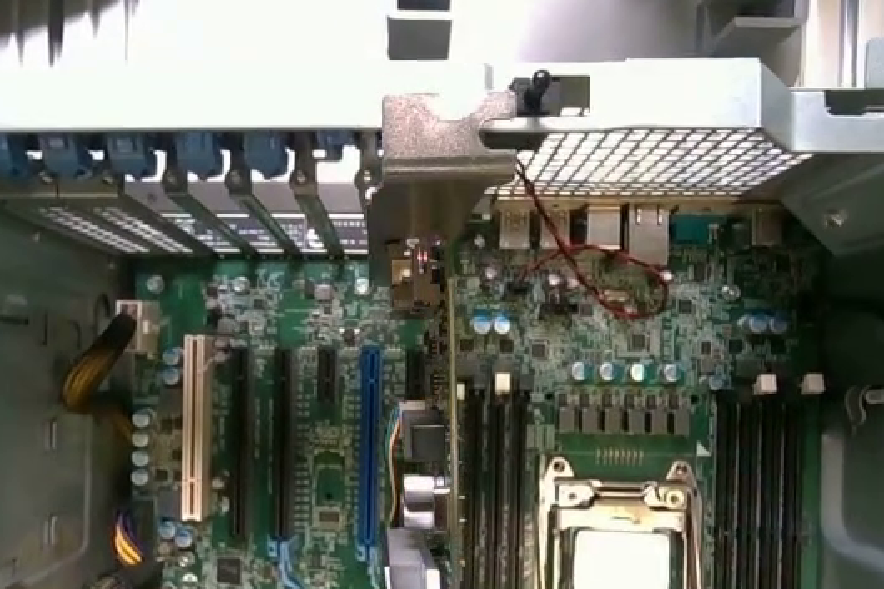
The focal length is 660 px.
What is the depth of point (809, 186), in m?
0.235
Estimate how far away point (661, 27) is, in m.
0.320
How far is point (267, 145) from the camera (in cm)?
19.1
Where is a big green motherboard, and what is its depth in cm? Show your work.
Location: (276, 374)
Edges: (136, 449), (814, 463)
Apparent span = sqrt((814 - 136)**2 + (463 - 449)**2) = 678 px
True span ~ 31.7 cm
Distance = focal length * true span / apparent span = 660 * 31.7 / 678 = 30.9 cm
